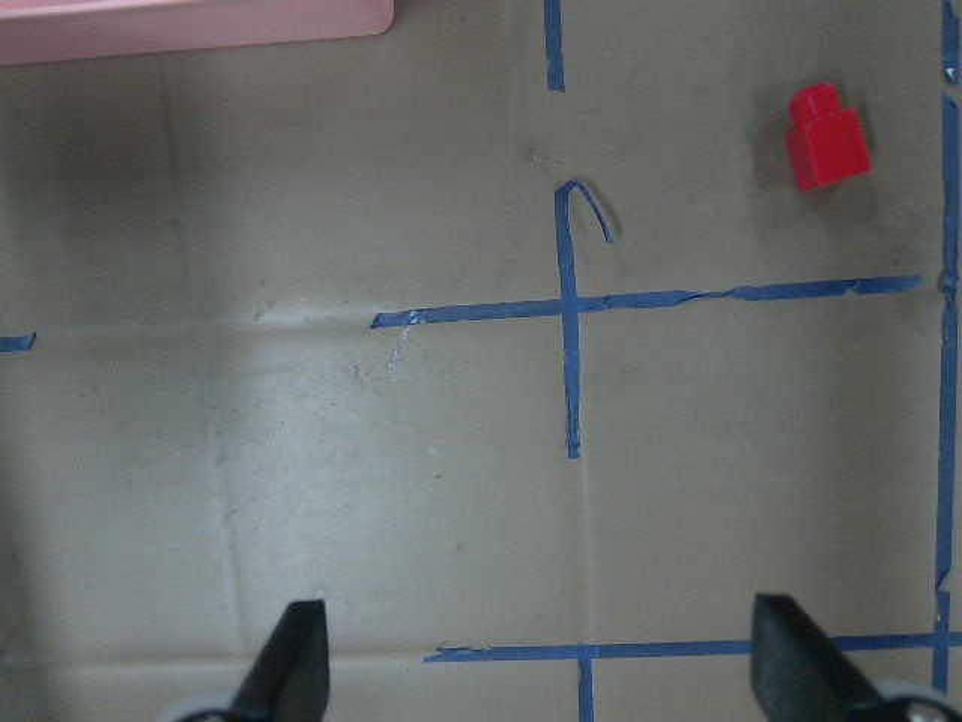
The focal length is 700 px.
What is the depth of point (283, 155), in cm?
45.5
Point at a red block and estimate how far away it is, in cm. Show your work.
Location: (827, 139)
Endpoints: (811, 87), (836, 180)
Apparent size = √((836 − 811)² + (180 − 87)²) = 96 px
Real size ≈ 5.7 cm
Depth = focal length × real size ÷ apparent size = 700 × 5.7 ÷ 96 = 41.6 cm
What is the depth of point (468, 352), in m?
0.464
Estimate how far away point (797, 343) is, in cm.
44.9
